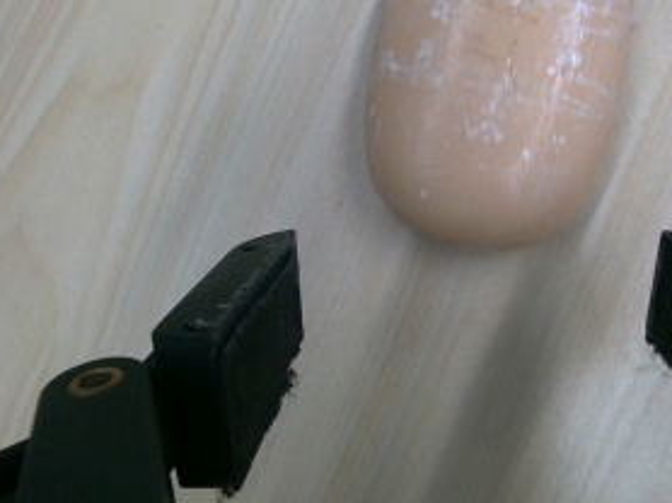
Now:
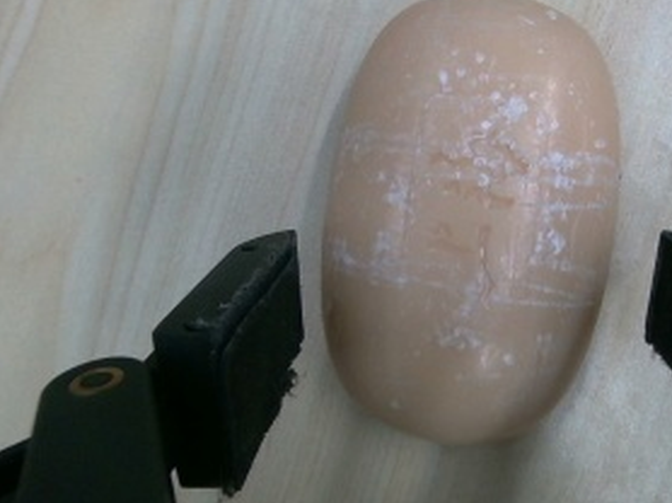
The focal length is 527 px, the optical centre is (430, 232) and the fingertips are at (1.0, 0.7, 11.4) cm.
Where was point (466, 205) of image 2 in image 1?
[498, 20]
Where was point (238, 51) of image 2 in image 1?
out of view
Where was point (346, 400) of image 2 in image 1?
[377, 216]
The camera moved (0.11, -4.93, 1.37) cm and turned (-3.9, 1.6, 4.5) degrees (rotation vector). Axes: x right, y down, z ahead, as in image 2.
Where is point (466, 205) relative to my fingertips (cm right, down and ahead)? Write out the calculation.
Match in image 1: (498, 20)
Lens distortion: small
Corrected for the turn = (498, 20) rotated by (3.9, -1.6, -4.5) degrees = (466, -27)
Parallax in y = -27 - 205 = -232 px
Pixels from centre = -27 - 232 = -259 px
Depth = (focal length × move down - pixels from centre × move ahead) / parallax = (527 × (-4.93) - (-259) × 1.37) / (-232) = (-2598.11 - (-354.83)) / (-232) = -2243.28 / (-232) = 9.7 cm
Right of the camera = (x - centre x) × depth / focal length = (466 - 430) × 9.7 / 527 = 0.7 cm
Down from the camera = (y - centre y) × depth / focal length = (205 - 232) × 9.7 / 527 = -0.5 cm
Offset = (right, down, depth) - fingertips = (0.7, -0.5, 9.7) - (1.0, 0.7, 11.4) = (-0.3, -1.2, -1.7) cm
Would closing now pinch that exact spot? maybe
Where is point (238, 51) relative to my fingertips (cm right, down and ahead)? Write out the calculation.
Match in image 1: out of view, so can't triangulate
Estimated depth ≈ 12.6 cm
Right of the camera = (x - centre x) × depth / focal length = (238 - 430) × 12.6 / 527 = -4.6 cm
Down from the camera = (y - centre y) × depth / focal length = (51 - 232) × 12.6 / 527 = -4.3 cm
Offset = (right, down, depth) - fingertips = (-4.6, -4.3, 12.6) - (1.0, 0.7, 11.4) = (-5.6, -5.0, 1.2) cm
Would closing now pinch that exact spot? no
